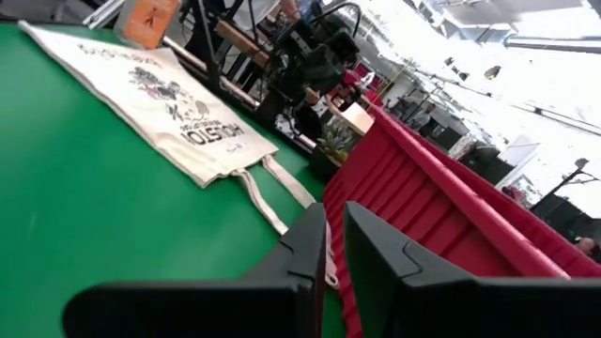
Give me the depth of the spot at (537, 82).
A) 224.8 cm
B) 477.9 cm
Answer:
B
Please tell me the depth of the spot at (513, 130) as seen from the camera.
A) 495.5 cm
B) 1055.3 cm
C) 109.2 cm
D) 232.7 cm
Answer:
A
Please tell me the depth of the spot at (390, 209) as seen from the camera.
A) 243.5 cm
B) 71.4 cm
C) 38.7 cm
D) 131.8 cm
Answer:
C
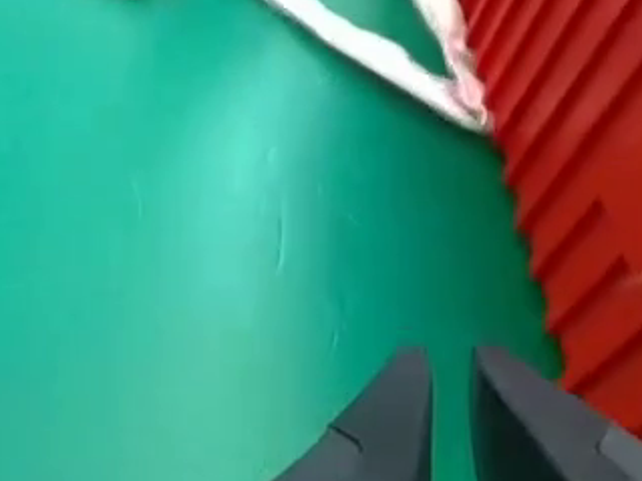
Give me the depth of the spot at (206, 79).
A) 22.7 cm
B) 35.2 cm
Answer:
B
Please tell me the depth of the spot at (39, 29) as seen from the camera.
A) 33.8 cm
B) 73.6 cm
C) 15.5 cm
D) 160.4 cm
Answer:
A
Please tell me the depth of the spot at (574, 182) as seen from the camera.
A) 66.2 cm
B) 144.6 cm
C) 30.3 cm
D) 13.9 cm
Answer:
C
